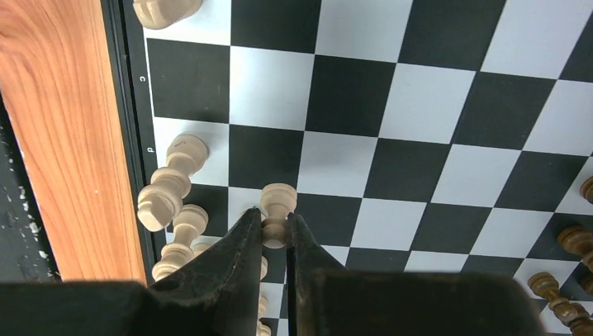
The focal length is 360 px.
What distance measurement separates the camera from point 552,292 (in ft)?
0.70

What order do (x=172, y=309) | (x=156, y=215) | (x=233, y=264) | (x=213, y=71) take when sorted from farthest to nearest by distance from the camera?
(x=213, y=71) → (x=156, y=215) → (x=233, y=264) → (x=172, y=309)

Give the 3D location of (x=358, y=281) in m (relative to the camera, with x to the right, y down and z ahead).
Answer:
(0.006, 0.011, 0.034)

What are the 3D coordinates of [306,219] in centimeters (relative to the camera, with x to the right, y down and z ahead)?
(0.6, 2.8, 19.6)

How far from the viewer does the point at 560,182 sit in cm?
18.7

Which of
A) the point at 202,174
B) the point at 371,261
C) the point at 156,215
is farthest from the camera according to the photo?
the point at 371,261

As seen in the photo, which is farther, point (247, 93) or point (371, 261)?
point (371, 261)

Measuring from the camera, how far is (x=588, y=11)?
0.14 metres

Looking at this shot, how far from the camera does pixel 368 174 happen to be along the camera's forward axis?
0.597ft

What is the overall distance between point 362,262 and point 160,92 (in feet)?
0.48

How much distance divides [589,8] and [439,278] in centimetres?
16.8

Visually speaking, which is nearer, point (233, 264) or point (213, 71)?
point (233, 264)

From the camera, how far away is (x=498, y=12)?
0.14m

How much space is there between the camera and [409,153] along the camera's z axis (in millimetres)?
176

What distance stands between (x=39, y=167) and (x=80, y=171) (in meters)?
0.02

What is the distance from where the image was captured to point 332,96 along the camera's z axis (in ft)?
0.53

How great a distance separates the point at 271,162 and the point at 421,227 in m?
0.09

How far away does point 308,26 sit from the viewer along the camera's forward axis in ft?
0.48

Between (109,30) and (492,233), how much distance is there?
22.0 centimetres

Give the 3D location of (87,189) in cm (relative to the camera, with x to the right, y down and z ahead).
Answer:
(-12.5, 1.3, 20.9)

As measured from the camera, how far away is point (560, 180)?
0.19 meters

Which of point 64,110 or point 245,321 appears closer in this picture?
point 245,321

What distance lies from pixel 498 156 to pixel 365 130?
7.0 centimetres
